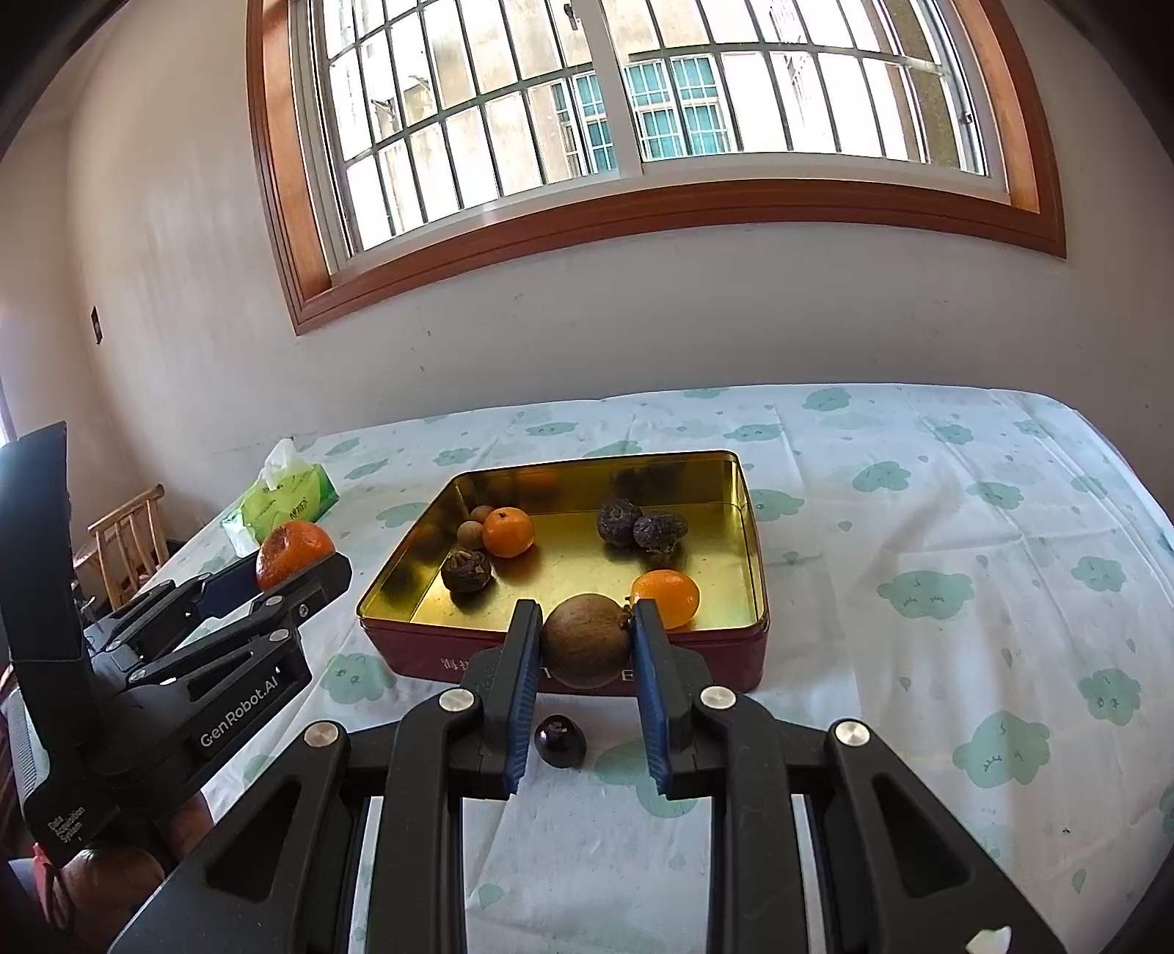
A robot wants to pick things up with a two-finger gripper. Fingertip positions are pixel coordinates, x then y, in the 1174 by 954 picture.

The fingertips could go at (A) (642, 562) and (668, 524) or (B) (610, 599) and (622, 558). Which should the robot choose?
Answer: A

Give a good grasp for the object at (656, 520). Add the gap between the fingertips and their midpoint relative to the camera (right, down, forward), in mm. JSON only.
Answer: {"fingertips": [[628, 559], [693, 525]], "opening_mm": 58, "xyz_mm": [56, 30, 322]}

